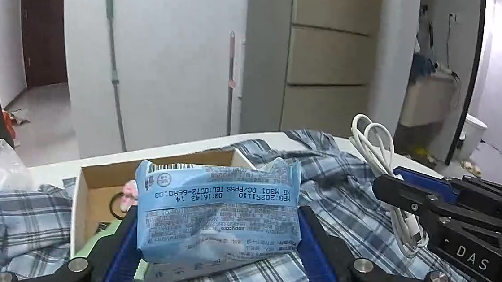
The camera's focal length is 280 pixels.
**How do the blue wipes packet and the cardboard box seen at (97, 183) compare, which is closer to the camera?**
blue wipes packet

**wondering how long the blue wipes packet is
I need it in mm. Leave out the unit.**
65

